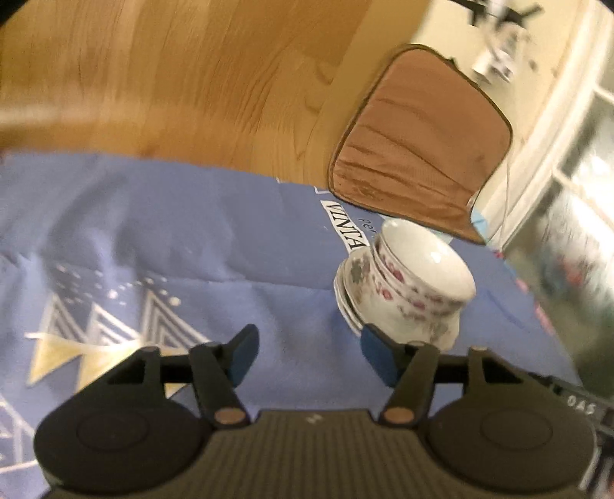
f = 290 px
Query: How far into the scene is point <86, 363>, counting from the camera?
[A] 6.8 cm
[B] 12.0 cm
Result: [B] 12.0 cm
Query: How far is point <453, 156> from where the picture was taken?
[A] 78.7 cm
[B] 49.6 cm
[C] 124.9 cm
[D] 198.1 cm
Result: [B] 49.6 cm
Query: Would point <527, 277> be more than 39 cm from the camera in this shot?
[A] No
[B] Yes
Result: [B] Yes
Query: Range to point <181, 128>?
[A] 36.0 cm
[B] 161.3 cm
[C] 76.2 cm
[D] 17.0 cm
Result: [A] 36.0 cm
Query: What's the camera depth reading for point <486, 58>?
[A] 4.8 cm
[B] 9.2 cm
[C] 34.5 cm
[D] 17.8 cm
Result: [C] 34.5 cm
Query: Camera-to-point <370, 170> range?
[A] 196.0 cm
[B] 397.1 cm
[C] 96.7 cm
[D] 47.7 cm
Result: [D] 47.7 cm
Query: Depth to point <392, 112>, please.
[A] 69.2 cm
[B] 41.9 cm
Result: [B] 41.9 cm
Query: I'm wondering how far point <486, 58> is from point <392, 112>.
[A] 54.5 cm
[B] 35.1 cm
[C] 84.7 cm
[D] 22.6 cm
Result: [D] 22.6 cm
